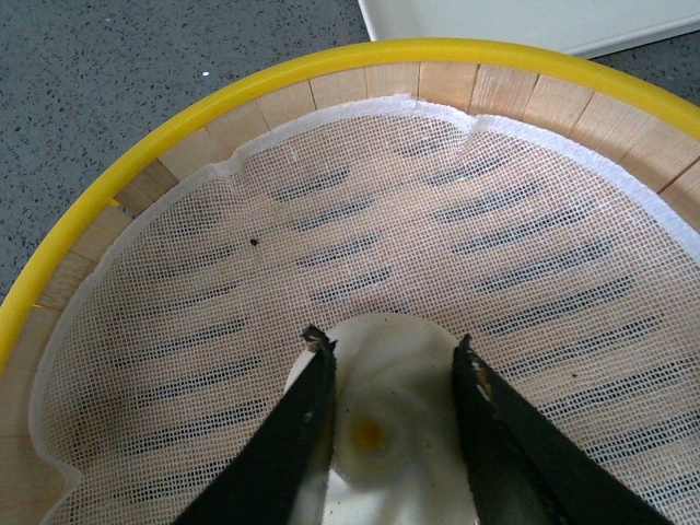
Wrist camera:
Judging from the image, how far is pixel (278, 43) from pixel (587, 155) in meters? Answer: 0.159 m
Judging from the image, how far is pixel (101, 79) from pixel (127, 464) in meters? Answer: 0.196 m
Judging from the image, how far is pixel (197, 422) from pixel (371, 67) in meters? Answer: 0.120 m
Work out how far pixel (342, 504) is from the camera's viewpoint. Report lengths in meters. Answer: 0.083 m
